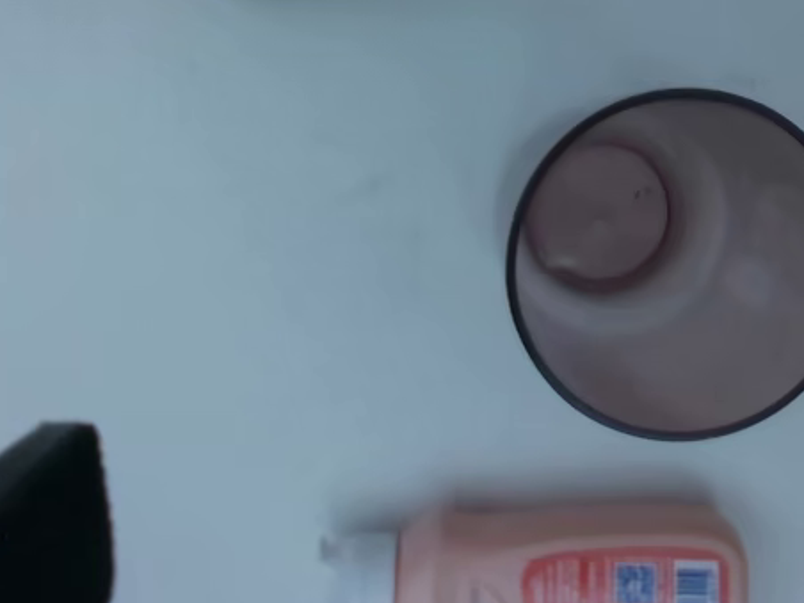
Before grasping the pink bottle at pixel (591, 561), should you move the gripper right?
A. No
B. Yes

B. Yes

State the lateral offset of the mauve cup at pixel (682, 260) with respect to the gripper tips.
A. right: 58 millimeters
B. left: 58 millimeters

A. right: 58 millimeters

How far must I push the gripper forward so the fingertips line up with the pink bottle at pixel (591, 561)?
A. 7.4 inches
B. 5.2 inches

B. 5.2 inches

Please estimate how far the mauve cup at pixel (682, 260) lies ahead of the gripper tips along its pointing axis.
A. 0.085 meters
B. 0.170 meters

B. 0.170 meters

